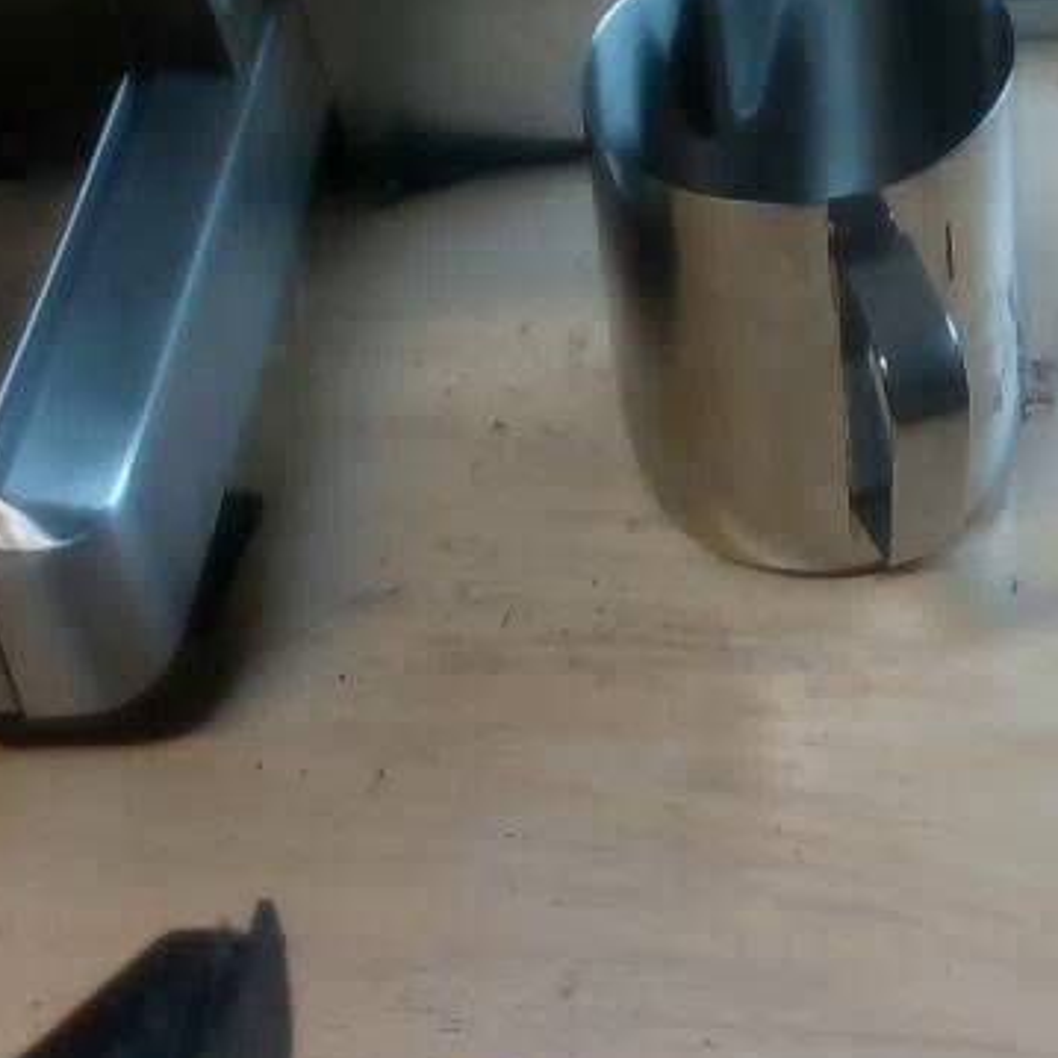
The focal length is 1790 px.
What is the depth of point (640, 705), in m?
0.335
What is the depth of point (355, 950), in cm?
31.1
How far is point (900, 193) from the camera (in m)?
0.278
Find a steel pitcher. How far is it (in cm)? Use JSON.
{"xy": [806, 249], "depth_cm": 27.9}
